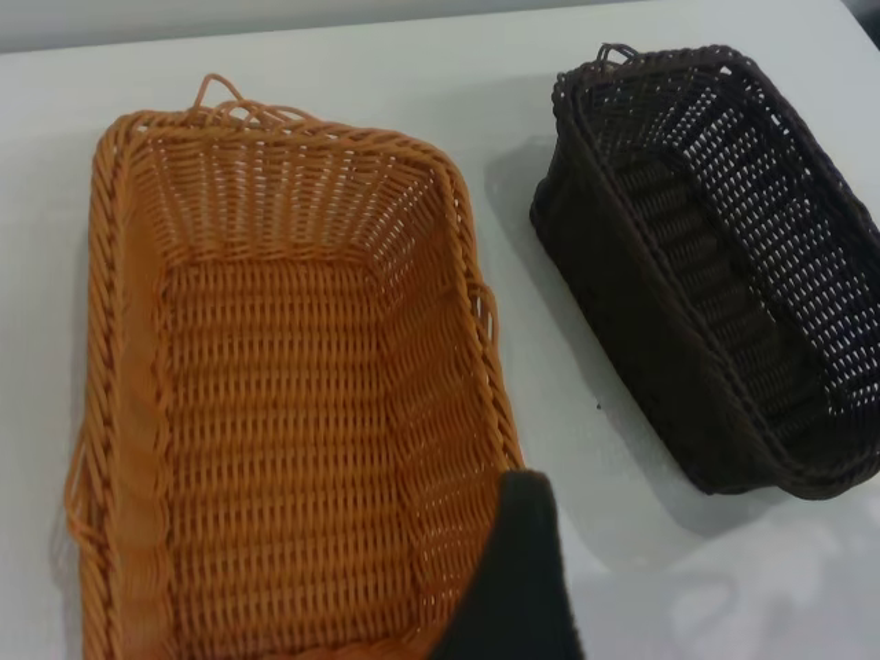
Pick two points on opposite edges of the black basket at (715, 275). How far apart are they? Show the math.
True size: about 19.7 cm
Edges: (601, 343), (852, 192)
Apparent size = sqrt((852 - 601)^2 + (343 - 192)^2) = 293 px
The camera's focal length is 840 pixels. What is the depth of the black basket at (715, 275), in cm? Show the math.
Depth = focal length * true size / apparent size = 840 * 19.7 / 293 = 56.5 cm
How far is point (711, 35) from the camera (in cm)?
77.6
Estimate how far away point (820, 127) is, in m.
0.762
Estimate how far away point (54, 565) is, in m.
0.412
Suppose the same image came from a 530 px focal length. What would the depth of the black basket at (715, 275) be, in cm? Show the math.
Depth = focal length * true size / apparent size = 530 * 19.7 / 293 = 35.6 cm
